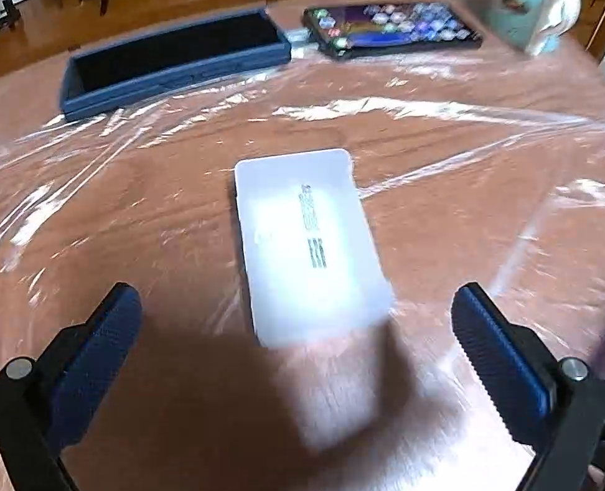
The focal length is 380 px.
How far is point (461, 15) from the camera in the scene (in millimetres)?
286

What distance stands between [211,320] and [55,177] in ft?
0.418

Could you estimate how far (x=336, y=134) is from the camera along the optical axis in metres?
0.208

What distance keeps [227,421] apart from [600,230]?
0.231 meters

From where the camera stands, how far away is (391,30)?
0.252 m

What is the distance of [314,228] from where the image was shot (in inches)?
6.01

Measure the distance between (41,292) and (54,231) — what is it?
1.37 inches

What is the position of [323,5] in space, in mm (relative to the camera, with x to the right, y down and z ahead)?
(18, -196, 270)

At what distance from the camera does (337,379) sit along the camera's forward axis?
0.490ft

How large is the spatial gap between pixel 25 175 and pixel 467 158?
0.265 meters

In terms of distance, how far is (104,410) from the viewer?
0.445 ft

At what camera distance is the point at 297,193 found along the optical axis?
16.0cm

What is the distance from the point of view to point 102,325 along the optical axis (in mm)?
88

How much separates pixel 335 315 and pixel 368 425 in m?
0.050

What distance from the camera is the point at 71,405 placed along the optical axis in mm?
69

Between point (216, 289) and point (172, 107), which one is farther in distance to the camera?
point (172, 107)

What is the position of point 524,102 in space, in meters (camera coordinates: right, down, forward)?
(0.165, -0.099, 0.233)

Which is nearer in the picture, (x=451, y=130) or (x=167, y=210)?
(x=167, y=210)

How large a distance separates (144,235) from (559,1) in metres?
0.346

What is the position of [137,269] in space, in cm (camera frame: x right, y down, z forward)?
(-7.6, 1.3, 16.6)

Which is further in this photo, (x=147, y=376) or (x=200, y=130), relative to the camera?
(x=200, y=130)

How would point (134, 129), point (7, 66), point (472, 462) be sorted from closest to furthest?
point (472, 462)
point (134, 129)
point (7, 66)

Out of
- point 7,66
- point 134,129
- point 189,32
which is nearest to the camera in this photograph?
point 134,129
